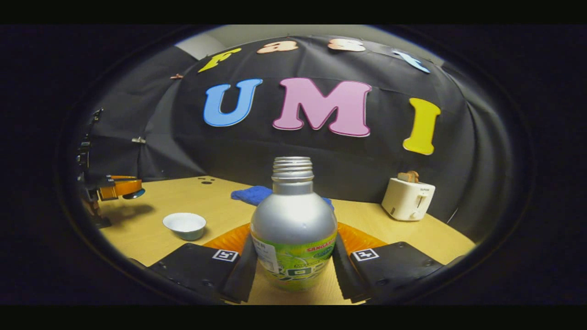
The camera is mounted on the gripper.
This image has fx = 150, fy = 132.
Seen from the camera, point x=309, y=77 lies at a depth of 48.2 cm.
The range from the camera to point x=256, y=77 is 51.6 cm.
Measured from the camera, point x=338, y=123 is 50.5 cm away.
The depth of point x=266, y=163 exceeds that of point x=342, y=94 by 14.1 cm.
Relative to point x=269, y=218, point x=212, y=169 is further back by 56.3 cm.
